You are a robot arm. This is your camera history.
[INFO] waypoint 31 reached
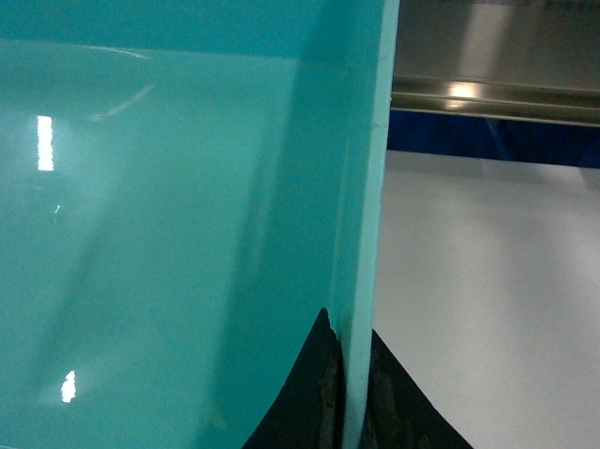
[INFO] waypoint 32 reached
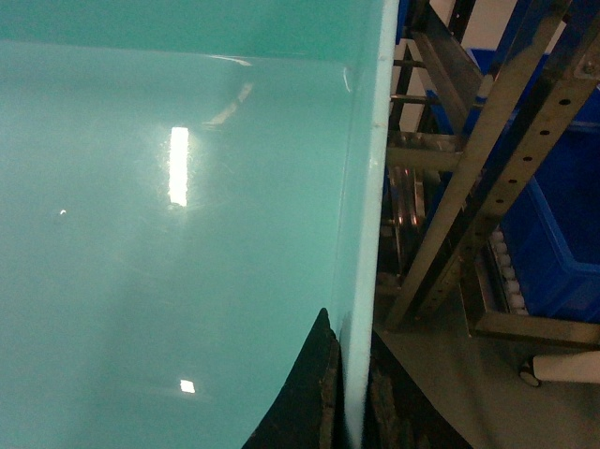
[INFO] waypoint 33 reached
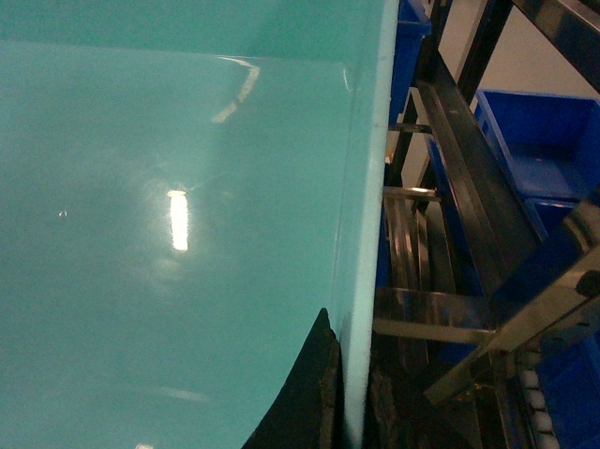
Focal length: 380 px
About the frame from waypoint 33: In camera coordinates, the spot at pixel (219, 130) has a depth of 20 centimeters.
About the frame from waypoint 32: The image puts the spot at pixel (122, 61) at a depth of 21 centimeters.
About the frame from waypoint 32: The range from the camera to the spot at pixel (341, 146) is 19 centimeters.
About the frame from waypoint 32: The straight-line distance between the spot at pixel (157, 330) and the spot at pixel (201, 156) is 9 centimeters.
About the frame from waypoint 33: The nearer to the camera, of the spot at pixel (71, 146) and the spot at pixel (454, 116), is the spot at pixel (71, 146).
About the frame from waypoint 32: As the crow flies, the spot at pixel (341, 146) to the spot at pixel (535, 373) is 97 centimeters.
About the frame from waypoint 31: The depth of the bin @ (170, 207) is 19 centimeters.
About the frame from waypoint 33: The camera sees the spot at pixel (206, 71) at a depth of 21 centimeters.
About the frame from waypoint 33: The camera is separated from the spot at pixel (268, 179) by 19 centimeters.
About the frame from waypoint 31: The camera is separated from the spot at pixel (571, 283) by 36 centimeters.
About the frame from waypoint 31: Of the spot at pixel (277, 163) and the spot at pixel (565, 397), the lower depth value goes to the spot at pixel (277, 163).
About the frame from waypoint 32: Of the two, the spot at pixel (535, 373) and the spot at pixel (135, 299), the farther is the spot at pixel (535, 373).
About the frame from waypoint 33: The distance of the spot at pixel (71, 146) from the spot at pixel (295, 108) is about 12 centimeters.
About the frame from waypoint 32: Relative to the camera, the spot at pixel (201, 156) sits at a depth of 19 centimeters.
